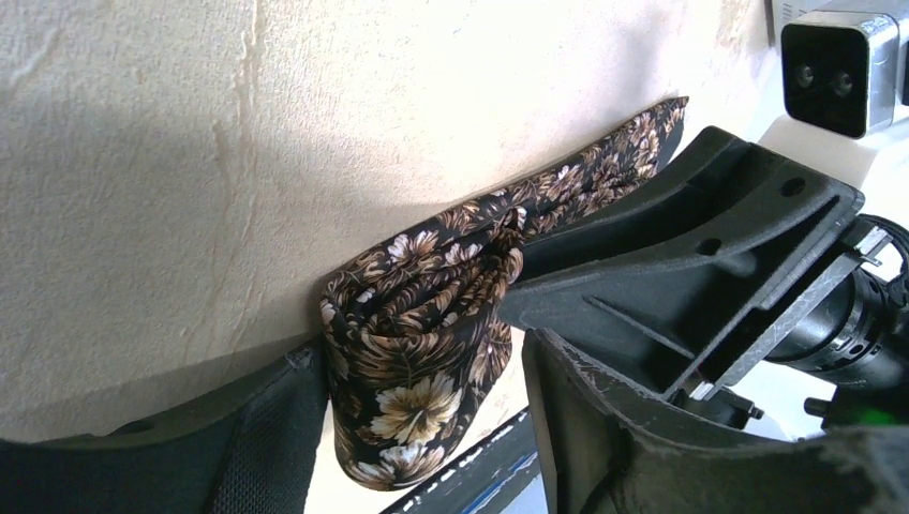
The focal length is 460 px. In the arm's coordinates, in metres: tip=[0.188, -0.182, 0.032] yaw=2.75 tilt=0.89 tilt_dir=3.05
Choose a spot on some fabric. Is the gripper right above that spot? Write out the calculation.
Fabric: pixel (418, 336)
Going straight down, the gripper lands at: (437, 339)
Offset right in the image ≈ -0.017 m
Offset up in the image ≈ 0.018 m
Image right, in the arm's axes = (cos(yaw), sin(yaw)) = (cos(2.75), sin(2.75)) = (-0.924, 0.382)
Image up, in the arm's axes = (-sin(yaw), cos(yaw)) = (-0.382, -0.924)
Move = offset right * image right + offset up * image up = -0.017 * (-0.924, 0.382) + 0.018 * (-0.382, -0.924) = (0.009, -0.023) m
Target = tip + move = (0.188, -0.182) + (0.009, -0.023) = (0.197, -0.205) m
Length of the move = sqrt(0.009^2 + (-0.023)^2) = 0.025 m
Lined up (within 0.02 m)? 0.025 >= 0.02, so no
